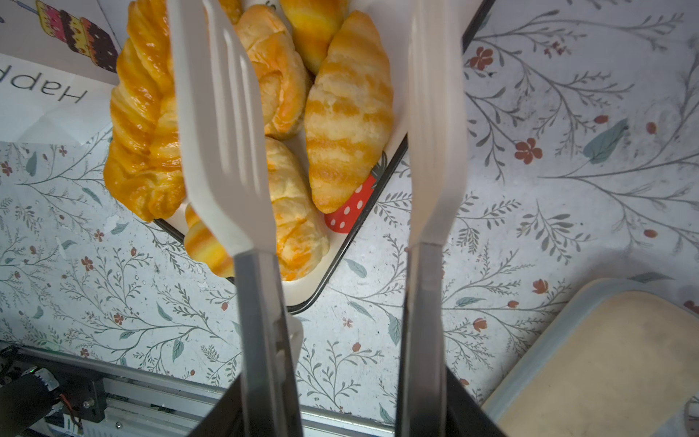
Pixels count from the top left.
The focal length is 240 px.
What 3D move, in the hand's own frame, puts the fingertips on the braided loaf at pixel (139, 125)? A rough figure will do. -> 19 centimetres to the left, 5 centimetres up, 18 centimetres forward
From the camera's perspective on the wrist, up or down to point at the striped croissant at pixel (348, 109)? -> up
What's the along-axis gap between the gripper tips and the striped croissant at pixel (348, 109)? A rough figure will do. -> 12 centimetres
